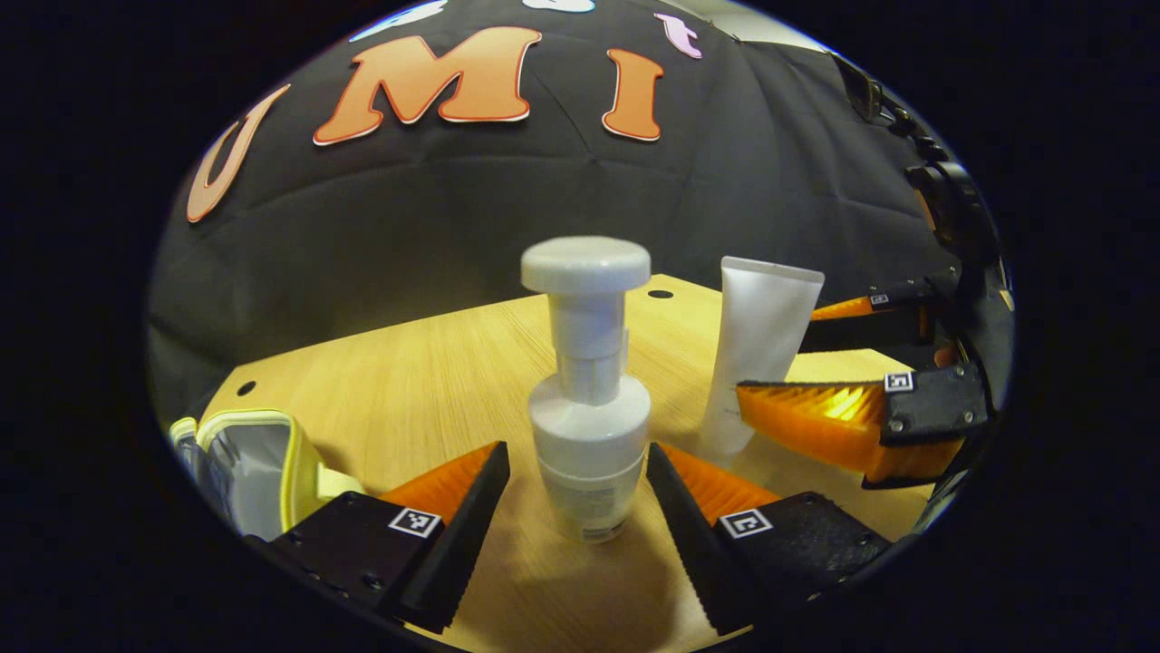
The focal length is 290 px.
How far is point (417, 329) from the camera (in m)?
0.460
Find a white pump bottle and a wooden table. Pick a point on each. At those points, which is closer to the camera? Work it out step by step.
White pump bottle: pixel (589, 391), depth ≈ 9.5 cm
Wooden table: pixel (408, 381), depth ≈ 31.8 cm
Compare the depths: 9.5 < 31.8
Closer to the camera: white pump bottle
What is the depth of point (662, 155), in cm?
54.1
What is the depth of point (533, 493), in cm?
18.5
